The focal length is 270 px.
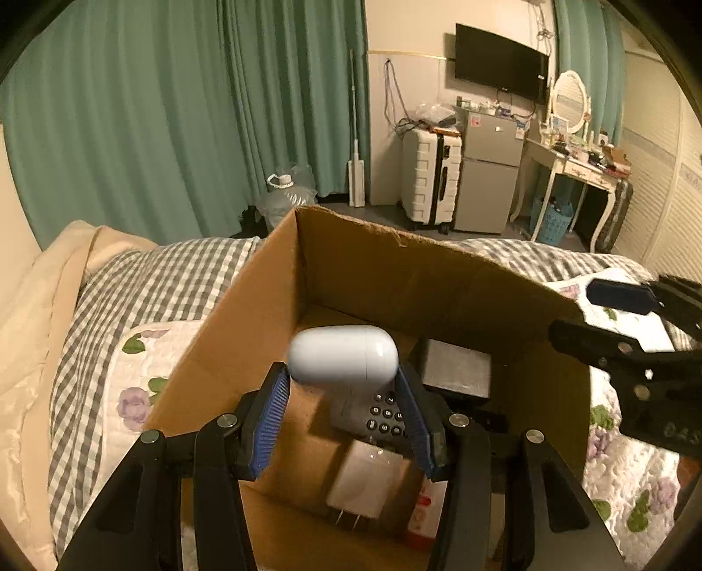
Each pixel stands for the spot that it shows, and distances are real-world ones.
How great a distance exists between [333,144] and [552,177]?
1.495 m

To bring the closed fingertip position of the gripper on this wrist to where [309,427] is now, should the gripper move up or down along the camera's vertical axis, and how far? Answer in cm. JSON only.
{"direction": "down", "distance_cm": 6.2}

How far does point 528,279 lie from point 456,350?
75 millimetres

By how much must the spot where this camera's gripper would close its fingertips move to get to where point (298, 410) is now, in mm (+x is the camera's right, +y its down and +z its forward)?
(-32, 51, 67)

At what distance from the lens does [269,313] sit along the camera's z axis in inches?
6.97

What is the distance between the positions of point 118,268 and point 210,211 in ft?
3.783

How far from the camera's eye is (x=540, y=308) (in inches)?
5.91

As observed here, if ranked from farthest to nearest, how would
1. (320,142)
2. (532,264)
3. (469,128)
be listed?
(320,142)
(469,128)
(532,264)

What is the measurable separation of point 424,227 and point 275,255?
5.407 ft

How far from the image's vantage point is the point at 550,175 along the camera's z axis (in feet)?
3.766

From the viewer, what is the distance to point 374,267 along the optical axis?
7.26 inches

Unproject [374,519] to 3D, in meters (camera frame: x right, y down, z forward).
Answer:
(0.023, 0.151, 0.140)

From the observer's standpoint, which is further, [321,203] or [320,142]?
[321,203]

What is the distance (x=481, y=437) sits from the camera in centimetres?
6.4

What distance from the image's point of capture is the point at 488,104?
1111 mm

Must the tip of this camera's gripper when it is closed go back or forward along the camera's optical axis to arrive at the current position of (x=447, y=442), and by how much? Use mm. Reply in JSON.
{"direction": "back", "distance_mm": 63}

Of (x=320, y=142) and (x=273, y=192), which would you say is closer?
(x=273, y=192)

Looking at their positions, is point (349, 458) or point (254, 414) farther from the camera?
point (349, 458)

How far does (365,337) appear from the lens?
0.110 meters

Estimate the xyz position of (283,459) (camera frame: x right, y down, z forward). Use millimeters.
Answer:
(-43, 119, 174)

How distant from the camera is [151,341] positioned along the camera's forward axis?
22.2 centimetres

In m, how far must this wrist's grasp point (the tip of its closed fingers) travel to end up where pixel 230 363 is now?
0.066

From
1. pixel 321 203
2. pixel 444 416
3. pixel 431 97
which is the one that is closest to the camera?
pixel 444 416

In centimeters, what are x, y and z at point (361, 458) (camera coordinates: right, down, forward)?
(1.4, 10.6, 16.0)

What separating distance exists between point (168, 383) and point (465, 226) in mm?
1784

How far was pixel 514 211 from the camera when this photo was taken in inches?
66.19

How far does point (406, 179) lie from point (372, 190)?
0.379 m
